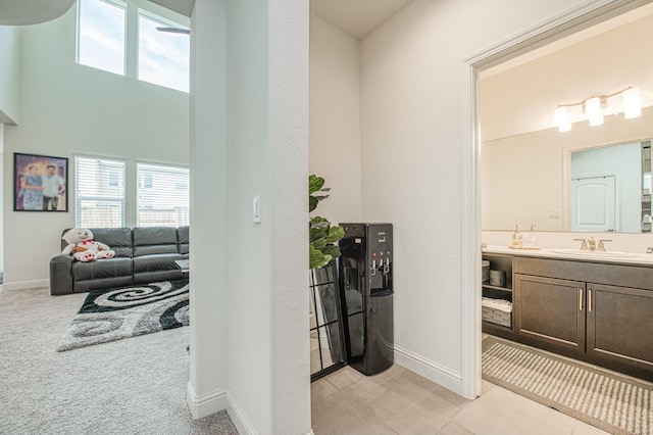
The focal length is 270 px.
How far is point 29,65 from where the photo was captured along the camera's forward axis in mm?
4211

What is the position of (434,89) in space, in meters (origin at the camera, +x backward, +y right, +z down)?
(-1.98, 0.78, -0.93)

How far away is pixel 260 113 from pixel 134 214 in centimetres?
518

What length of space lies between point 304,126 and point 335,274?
4.40 ft

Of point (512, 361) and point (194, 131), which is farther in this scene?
point (512, 361)

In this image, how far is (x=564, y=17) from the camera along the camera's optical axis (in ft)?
4.65

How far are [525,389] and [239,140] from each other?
2.42 metres

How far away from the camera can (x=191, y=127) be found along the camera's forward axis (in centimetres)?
156

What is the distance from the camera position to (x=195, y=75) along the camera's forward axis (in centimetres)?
152

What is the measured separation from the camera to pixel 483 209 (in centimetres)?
330

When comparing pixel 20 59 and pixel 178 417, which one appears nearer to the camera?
pixel 178 417

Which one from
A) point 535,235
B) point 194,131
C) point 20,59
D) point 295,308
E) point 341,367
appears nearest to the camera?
point 295,308

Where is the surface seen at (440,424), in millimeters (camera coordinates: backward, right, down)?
(-1525, 635, 1153)

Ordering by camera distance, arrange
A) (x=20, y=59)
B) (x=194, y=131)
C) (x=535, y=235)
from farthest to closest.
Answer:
1. (x=20, y=59)
2. (x=535, y=235)
3. (x=194, y=131)

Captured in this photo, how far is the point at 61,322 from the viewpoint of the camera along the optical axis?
2.89 m

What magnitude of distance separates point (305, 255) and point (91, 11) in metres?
6.76

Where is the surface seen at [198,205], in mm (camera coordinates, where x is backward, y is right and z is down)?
(-1499, -702, -64)

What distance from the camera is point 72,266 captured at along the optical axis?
3.94 metres

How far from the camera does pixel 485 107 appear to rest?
10.7ft

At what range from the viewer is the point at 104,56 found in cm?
492

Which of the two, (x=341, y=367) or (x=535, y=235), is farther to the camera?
(x=535, y=235)

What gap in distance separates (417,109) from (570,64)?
187 cm

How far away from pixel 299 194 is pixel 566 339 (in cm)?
256
